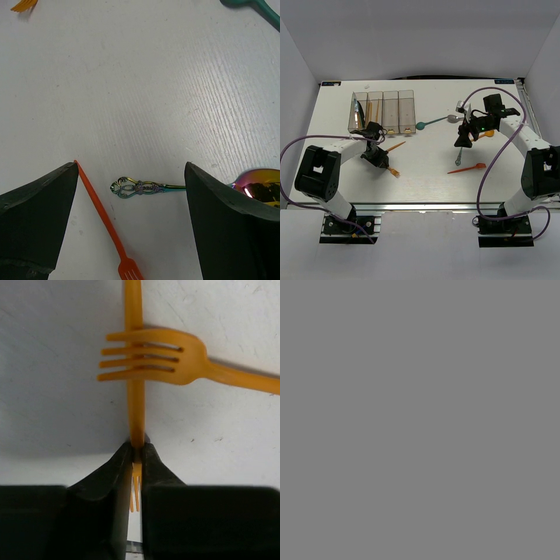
Prompt: What's the z-distance of the surface at [220, 429] from the camera? (in millimeters)
Response: 150 millimeters

Prompt: What depth would a depth sensor at the camera report for the held orange fork @ [135, 414]? (in millimeters)
Response: 124 millimeters

Prompt: Depth estimate for the surface at [67, 537], please. (in millimeters)
Response: 34 millimeters

Prompt: The surface at [215, 419] to the held orange fork @ [135, 414], how far? (in millimeters)
Response: 52 millimeters

Prompt: I'd like the distance from the camera to the surface at [26, 323]. (in millimeters)
Response: 83 millimeters

Prompt: Which is at a greater distance from the camera, the surface at [183, 416] or the surface at [270, 349]?
Response: the surface at [183, 416]

Prompt: what depth is the surface at [119, 426] at
(in millimeters)
Response: 134 millimeters

Prompt: Depth to the surface at [215, 419], please. (in millimeters)
Response: 141 millimeters

